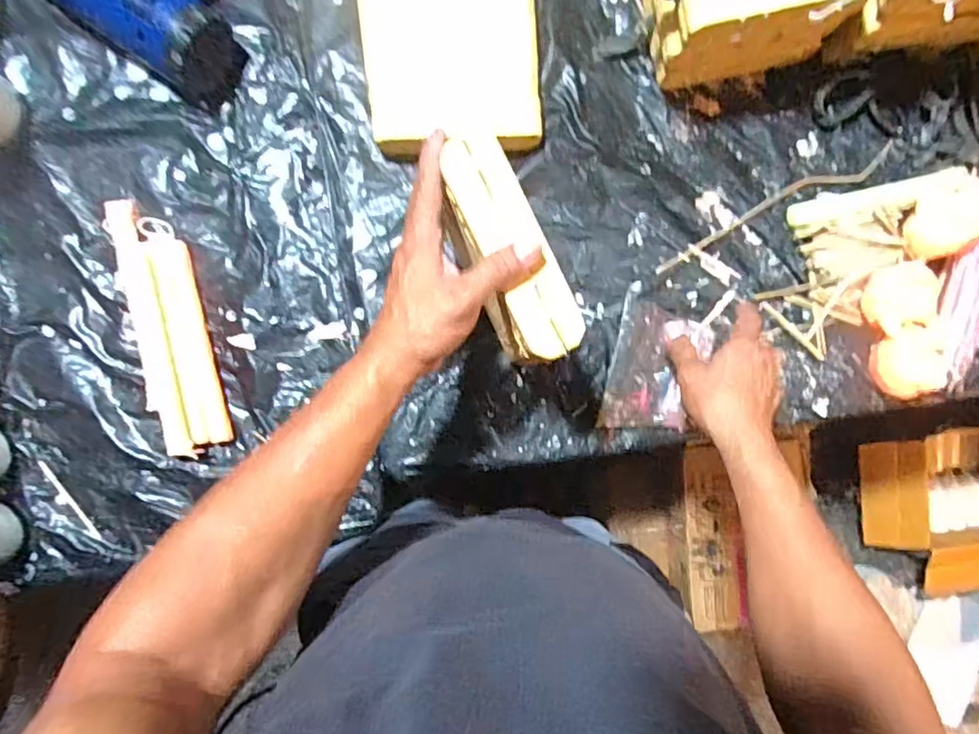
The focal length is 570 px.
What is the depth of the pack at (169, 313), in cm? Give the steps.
Endpoints: (131, 200), (194, 459)
Real size ≈ 25.3 cm
Size in the image = √((194 − 131)² + (459 − 200)²) = 267 px
Depth = focal length × real size ÷ size in the image = 570 × 25.3 ÷ 267 = 54.0 cm
